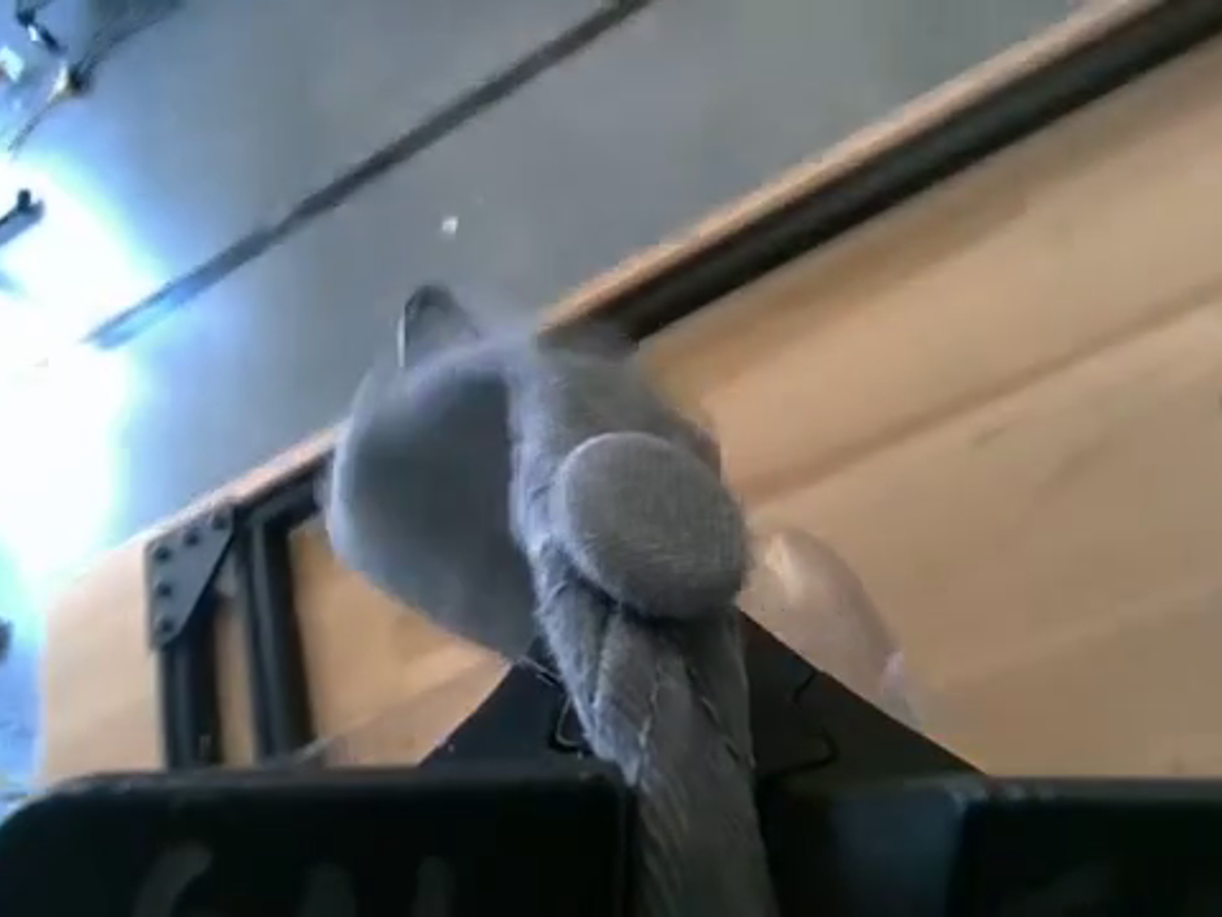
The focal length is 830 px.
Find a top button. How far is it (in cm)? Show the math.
Pixel: (645, 518)
Endpoints: (561, 468), (742, 583)
Apparent span = sqrt((742 - 561)**2 + (583 - 468)**2) = 214 px
Physical span ~ 1.9 cm
Distance from the camera = focal length * physical span / apparent span = 830 * 1.9 / 214 = 7.4 cm
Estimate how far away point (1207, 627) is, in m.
0.263
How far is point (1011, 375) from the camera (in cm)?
31.5
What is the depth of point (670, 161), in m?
1.553
